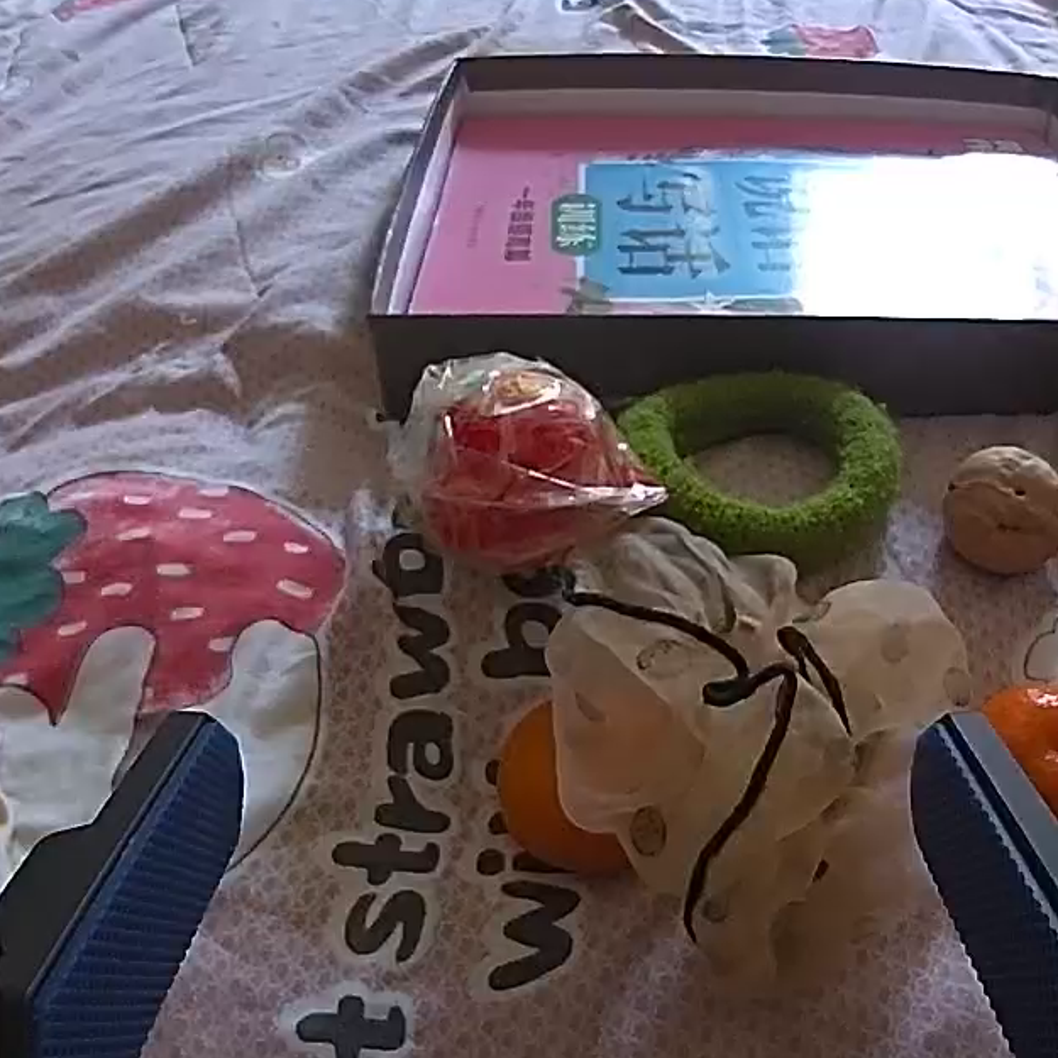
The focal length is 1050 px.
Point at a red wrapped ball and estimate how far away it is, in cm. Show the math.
Position in the image: (518, 474)
Endpoints: (419, 514), (597, 404)
Size in pixels = √((597 - 419)² + (514 - 404)²) = 209 px
True size ≈ 4.8 cm
Distance from the camera = focal length × true size / size in pixels = 1050 × 4.8 / 209 = 24.1 cm
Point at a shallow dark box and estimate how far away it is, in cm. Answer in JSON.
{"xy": [975, 373], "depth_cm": 30.7}
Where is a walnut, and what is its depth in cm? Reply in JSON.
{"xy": [1009, 508], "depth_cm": 25.2}
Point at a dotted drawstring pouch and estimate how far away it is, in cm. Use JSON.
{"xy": [738, 745], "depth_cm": 17.2}
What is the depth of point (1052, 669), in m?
0.242
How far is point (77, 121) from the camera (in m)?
0.488
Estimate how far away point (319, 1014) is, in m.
0.182
